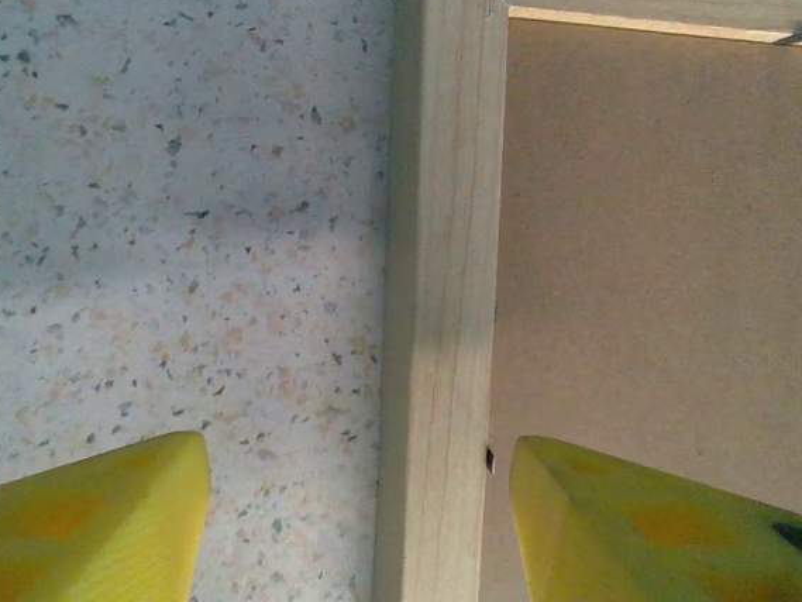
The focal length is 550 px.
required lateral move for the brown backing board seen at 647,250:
Right
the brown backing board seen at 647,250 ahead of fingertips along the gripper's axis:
5.4 cm
